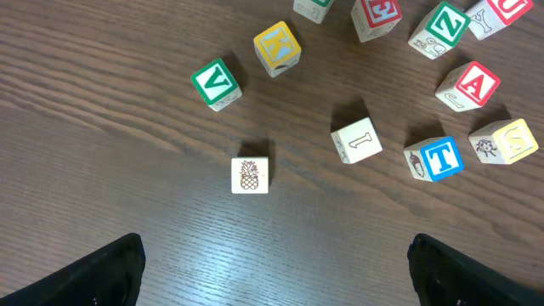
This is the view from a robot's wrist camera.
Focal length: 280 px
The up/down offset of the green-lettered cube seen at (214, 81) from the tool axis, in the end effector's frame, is 1.0in up.
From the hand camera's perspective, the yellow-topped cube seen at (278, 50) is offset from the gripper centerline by 1.9in up.
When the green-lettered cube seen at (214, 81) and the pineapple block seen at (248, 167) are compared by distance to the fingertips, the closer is the pineapple block.
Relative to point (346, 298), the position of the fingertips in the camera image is higher.
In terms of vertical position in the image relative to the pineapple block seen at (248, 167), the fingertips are further down.
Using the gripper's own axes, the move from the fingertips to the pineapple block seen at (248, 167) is 0.8in left, 1.5in down and 5.1in forward.
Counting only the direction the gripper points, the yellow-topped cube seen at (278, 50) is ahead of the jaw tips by 6.8in.
